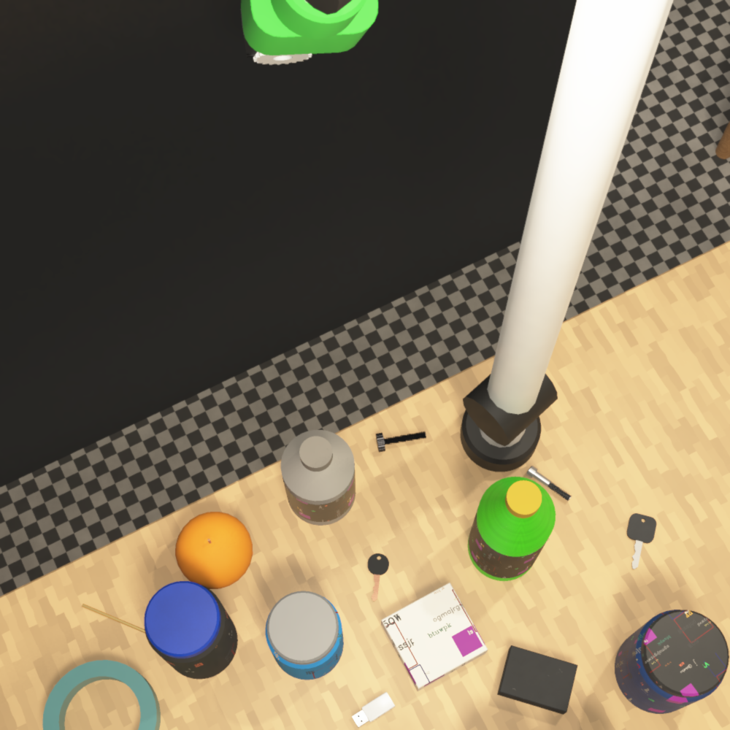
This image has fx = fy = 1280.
**Question:** Quick one: depth of the bottle located at [510, 528] in meters?
**Answer:** Around 1.12 metres

**Question:** Kindly provide the distance between the plug located at [374, 709] and the key located at [640, 533]. Give it in meters.
**Answer:** Around 0.32 metres

**Question:** How far from the camera would you say the key located at [640, 533] is in meters?
**Answer:** Around 1.27 metres

**Question:** For this image, determine the depth of the block located at [537, 679]. Give it in meters.
**Answer:** Around 1.20 metres

**Question:** Estimate the extra distance from the camera to the spot at [91, 239] compared with the spot at [309, 615]. Give it in meters.
**Answer:** Around 0.31 metres

**Question:** The plug located at [374, 709] or the spot at [547, 19], which one's closer?
**Answer:** The plug located at [374, 709]

